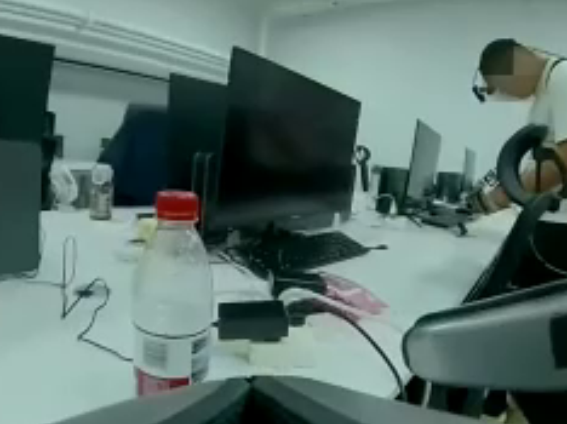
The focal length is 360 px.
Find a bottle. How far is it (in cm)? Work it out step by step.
Position in the image: (170, 308)
Edges: (132, 294), (214, 294)
Apparent size = 214 - 132 = 82 px
Actual size ≈ 6.3 cm
Distance = focal length × actual size / apparent size = 360 × 6.3 / 82 = 27.7 cm
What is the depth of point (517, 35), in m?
2.76
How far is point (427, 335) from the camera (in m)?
0.14
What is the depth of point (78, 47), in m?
2.92
